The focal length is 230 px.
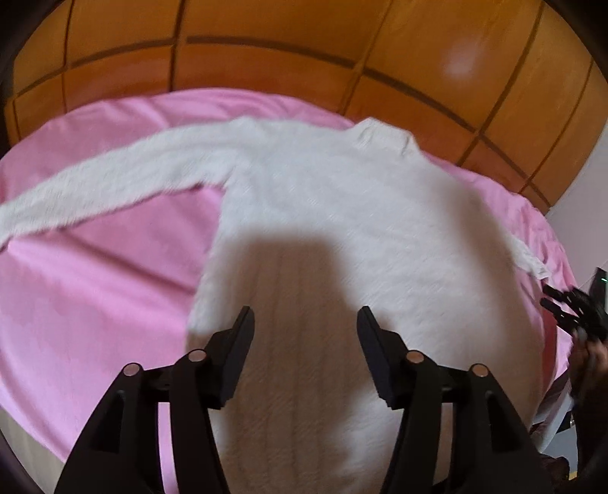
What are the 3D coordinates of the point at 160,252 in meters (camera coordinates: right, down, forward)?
(-0.129, -0.002, 0.182)

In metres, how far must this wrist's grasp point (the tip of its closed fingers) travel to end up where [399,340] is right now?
0.060

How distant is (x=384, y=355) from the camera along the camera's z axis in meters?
0.078

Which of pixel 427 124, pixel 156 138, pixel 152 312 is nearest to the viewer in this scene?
pixel 152 312

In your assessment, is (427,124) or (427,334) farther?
(427,124)

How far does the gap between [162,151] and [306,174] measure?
0.183m

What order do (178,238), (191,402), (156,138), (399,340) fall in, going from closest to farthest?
(191,402) < (399,340) < (178,238) < (156,138)

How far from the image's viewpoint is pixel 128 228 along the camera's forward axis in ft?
0.601

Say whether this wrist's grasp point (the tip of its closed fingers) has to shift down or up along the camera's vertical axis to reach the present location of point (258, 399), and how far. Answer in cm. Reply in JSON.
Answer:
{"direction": "down", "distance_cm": 6.0}

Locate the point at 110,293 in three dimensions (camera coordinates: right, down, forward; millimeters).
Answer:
(-164, 34, 147)

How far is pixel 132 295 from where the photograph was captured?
0.152 metres

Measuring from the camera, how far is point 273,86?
17.12 inches

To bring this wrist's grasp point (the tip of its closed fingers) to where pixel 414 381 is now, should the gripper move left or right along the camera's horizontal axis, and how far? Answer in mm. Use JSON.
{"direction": "right", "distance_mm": 37}

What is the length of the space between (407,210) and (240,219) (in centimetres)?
19.7

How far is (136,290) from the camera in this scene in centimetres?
15.5

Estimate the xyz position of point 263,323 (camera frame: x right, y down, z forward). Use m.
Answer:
(-0.029, 0.050, 0.162)

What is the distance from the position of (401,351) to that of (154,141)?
332 millimetres

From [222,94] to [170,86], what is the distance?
16.7 centimetres

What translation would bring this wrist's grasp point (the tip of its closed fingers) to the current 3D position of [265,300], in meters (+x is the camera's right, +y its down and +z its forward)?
(-0.028, 0.000, 0.041)

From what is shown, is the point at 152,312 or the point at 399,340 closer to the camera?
the point at 399,340

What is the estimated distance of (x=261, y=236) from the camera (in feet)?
0.664

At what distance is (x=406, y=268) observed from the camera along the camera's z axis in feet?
0.687

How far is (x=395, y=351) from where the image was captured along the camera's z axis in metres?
0.080

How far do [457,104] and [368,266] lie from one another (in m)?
0.581

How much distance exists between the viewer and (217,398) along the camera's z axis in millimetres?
62

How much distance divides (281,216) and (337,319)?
108 mm

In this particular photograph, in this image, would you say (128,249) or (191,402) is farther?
(128,249)
